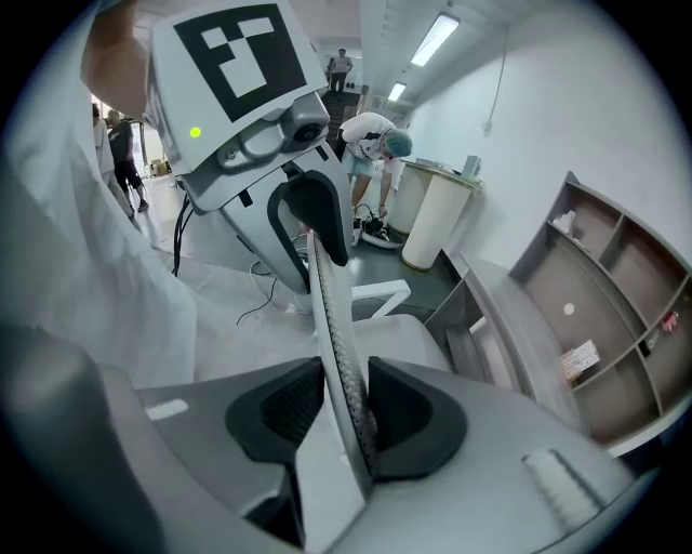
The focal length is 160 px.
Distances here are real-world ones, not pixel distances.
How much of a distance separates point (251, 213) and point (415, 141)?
395.2 cm

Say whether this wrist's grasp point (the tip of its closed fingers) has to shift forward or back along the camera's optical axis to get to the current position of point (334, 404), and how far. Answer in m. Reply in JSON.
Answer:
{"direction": "back", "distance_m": 0.032}

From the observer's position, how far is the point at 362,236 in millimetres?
1359

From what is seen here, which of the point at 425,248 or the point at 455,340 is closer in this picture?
the point at 455,340

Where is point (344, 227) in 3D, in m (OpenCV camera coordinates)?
(-0.001, -0.046, 0.148)

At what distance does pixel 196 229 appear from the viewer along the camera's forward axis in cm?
112.1

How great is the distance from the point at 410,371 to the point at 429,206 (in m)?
1.250

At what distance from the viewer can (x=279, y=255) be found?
0.112 meters

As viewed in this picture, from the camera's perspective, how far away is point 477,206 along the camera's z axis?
3.490ft

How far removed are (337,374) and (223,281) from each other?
1290mm

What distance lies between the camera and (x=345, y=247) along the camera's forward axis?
6.10 inches

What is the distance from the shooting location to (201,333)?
84.6cm

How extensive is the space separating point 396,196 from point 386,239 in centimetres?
64.1

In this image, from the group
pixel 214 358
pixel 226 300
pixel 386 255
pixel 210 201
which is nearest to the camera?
pixel 210 201

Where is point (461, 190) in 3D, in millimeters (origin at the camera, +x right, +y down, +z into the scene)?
(756, -565, 870)

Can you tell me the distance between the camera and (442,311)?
0.833 meters

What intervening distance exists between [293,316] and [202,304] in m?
0.723

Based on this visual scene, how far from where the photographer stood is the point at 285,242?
11.3cm

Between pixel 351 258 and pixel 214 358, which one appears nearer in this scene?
pixel 214 358

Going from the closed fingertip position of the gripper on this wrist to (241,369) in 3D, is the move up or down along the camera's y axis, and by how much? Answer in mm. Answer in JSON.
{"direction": "down", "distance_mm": 481}

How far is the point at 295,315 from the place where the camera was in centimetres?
110.1

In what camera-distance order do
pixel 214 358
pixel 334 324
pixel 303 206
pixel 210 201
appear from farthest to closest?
pixel 214 358 → pixel 303 206 → pixel 334 324 → pixel 210 201

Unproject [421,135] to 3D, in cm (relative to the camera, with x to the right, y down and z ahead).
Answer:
(139.7, -262.6, 231.6)

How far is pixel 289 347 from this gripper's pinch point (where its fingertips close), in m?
0.973

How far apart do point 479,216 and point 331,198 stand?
146.0 cm

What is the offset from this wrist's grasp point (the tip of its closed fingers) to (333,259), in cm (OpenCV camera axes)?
(-0.5, -7.0, 5.2)
